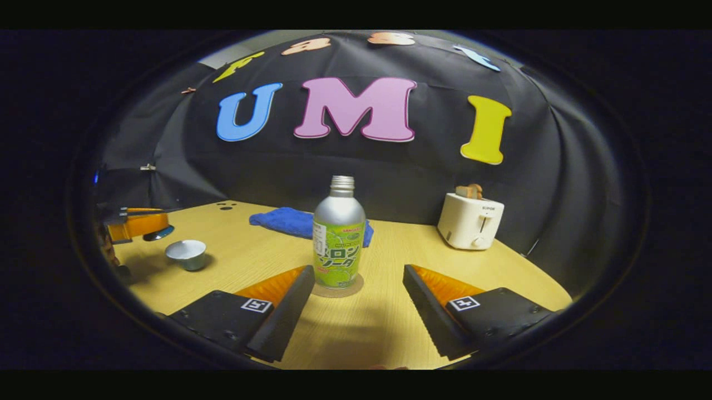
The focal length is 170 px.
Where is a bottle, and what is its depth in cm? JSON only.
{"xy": [340, 215], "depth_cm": 18.8}
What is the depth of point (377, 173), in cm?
49.4
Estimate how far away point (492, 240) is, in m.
0.324
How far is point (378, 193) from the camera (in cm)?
52.6
